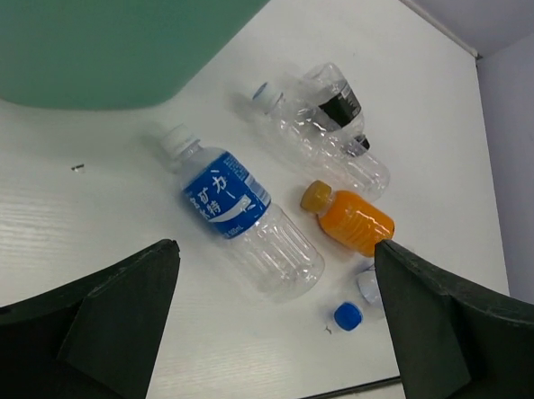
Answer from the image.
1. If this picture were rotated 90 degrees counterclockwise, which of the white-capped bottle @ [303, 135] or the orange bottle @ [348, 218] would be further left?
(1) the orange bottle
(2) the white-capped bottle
2
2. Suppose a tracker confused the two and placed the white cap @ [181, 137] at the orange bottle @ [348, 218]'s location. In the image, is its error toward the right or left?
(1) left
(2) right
2
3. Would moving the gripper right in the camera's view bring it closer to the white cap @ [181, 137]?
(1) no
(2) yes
1
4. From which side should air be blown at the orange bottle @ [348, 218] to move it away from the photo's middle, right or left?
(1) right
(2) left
2
